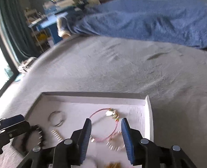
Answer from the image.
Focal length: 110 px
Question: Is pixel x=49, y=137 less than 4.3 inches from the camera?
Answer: No.

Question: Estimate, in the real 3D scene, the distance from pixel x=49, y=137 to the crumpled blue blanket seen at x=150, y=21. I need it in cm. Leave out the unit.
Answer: 77.5

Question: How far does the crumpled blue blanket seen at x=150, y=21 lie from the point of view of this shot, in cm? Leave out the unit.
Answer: 56.7

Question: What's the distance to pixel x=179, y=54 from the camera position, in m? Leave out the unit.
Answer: 0.389

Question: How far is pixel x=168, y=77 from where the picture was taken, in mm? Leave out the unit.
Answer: 282

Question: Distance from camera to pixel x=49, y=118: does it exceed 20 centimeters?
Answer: Yes.

